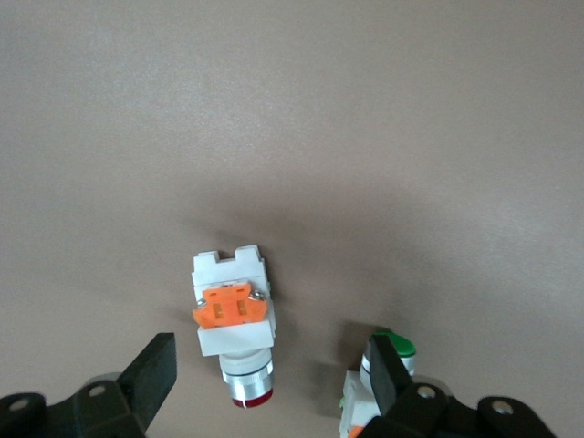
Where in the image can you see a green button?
(400, 346)

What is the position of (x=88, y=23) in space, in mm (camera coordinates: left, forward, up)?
(106, 180, 102)

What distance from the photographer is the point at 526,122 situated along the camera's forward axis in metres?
0.191

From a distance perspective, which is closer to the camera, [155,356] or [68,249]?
[155,356]

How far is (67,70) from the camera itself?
0.183 meters

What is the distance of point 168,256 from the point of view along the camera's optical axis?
20.0 cm

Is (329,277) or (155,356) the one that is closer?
(155,356)

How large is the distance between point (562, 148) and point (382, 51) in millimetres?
113

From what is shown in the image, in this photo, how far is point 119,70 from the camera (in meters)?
0.184

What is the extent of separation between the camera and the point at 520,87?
0.616ft

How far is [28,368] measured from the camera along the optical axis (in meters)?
0.208

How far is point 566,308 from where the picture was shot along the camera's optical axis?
207 millimetres

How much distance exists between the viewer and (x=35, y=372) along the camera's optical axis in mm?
208

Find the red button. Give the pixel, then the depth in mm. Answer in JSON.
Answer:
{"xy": [234, 323], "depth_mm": 177}

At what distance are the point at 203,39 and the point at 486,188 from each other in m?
0.173

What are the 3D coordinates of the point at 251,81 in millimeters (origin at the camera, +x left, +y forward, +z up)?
(23, 185, 74)

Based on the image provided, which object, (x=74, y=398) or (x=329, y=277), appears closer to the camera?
(x=74, y=398)

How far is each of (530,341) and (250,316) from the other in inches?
6.64

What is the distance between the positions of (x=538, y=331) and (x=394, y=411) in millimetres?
165
